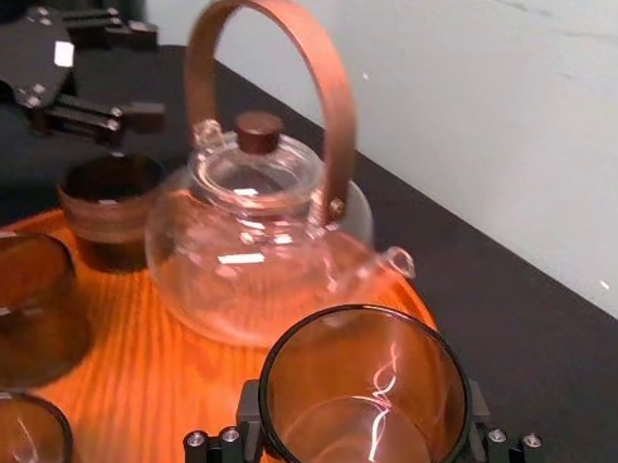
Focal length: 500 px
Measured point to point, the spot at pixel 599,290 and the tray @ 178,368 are 12.5 inches apart.
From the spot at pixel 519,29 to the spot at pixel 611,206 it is 5.9 inches.
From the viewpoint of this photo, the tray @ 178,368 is 11.5 inches away.
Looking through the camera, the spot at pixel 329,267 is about 10.8 inches away.
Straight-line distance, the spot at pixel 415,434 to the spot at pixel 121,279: 9.5 inches.
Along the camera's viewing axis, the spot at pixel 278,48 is 25.1 inches out.
